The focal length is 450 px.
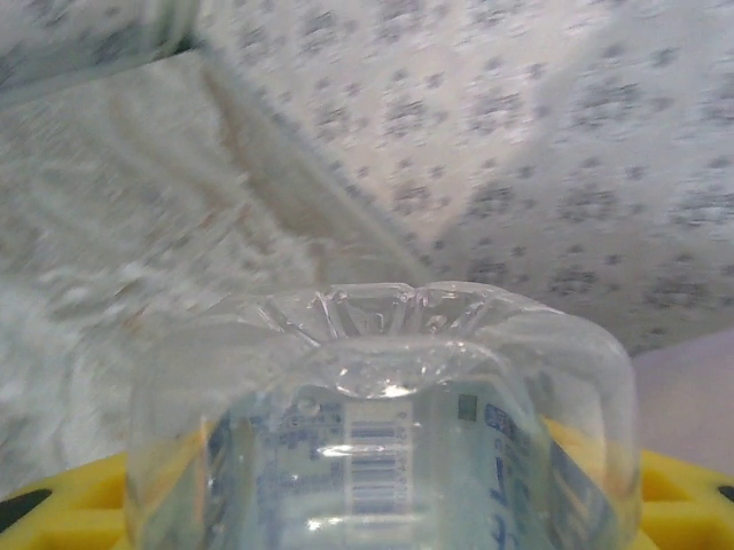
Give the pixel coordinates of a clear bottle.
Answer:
[379,425]

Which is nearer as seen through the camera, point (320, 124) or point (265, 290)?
point (265, 290)

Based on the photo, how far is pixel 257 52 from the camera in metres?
0.47

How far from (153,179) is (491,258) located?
33.3cm

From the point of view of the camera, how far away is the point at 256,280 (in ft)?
1.25

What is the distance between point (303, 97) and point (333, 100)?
3.7 cm

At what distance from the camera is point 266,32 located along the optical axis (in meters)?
0.45

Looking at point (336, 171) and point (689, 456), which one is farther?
point (336, 171)

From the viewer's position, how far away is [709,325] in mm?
407

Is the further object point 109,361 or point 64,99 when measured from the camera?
point 64,99

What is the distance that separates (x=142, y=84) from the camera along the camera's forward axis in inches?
16.34

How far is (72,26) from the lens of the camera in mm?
401

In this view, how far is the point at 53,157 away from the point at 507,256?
411mm

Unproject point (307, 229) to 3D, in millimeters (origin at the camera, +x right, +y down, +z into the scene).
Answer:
(-62, -45, 436)

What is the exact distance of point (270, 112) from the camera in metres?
0.49

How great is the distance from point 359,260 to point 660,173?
0.883 feet

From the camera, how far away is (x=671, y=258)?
1.275 ft

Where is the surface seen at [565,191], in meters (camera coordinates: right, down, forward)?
(0.173, -0.075, 0.400)
